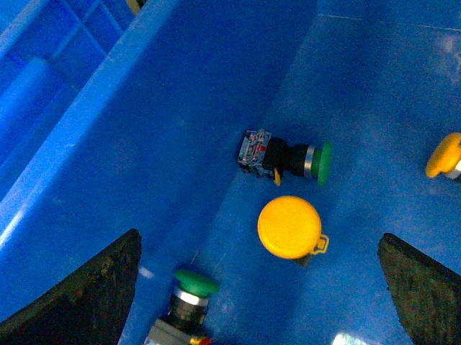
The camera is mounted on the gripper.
Q: To back the gripper away from the green-capped button along the image's horizontal axis, should it move left or right?
A: Left.
Q: The round yellow-capped push-button stays still: does the gripper need to go right to line up with it? (Y/N)
A: Y.
Q: Relative to the photo, should the round yellow-capped push-button be pushed down or up so it arrives at the green-capped button?
A: Up.
